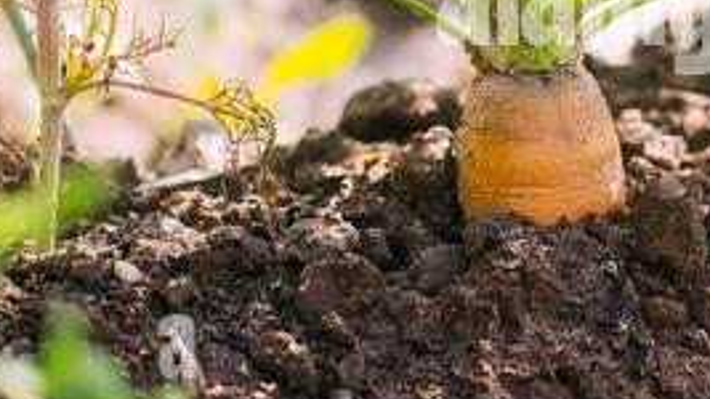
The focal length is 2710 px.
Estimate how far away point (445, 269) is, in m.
0.60
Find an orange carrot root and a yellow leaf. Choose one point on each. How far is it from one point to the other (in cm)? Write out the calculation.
Orange carrot root: at (538, 147), depth ≈ 61.5 cm
Yellow leaf: at (320, 54), depth ≈ 94.2 cm
Difference across the image ≈ 8.3 cm
Depth difference = 94.2 - 61.5 = 32.7 cm
Straight-line distance = √(difference across the image² + depth difference²) = √(8.3² + 32.7²) = 33.7 cm
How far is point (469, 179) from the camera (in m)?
0.62
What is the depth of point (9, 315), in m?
0.58
